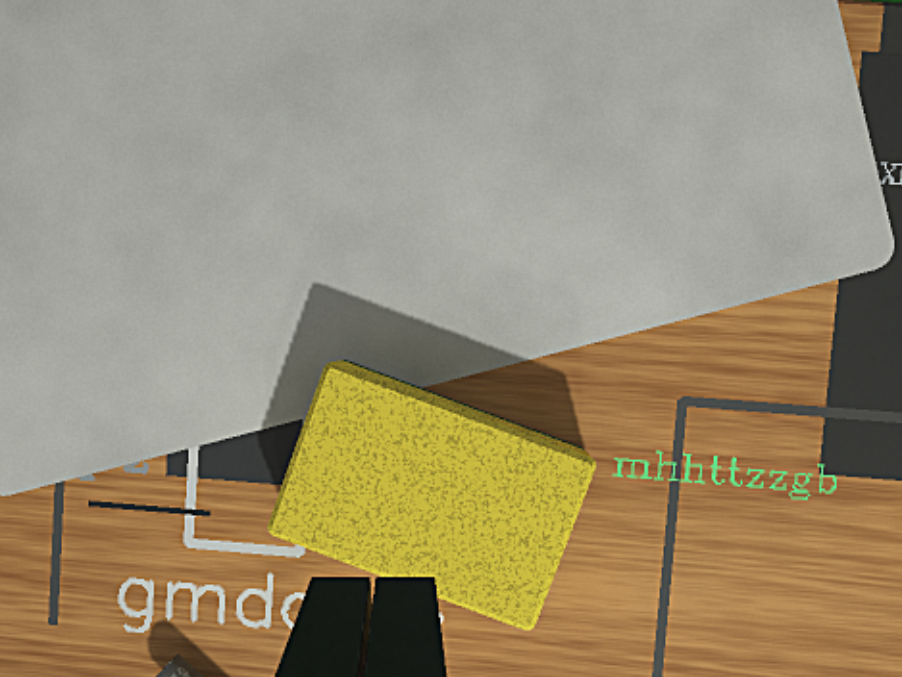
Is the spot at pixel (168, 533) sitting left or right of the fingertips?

left

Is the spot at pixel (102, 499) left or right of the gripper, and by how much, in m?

left by 0.118 m

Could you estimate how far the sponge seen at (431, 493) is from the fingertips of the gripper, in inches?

6.5 in

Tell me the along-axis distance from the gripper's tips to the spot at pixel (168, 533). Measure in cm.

16.6 cm

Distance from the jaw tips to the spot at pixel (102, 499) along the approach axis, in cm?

17.2 cm

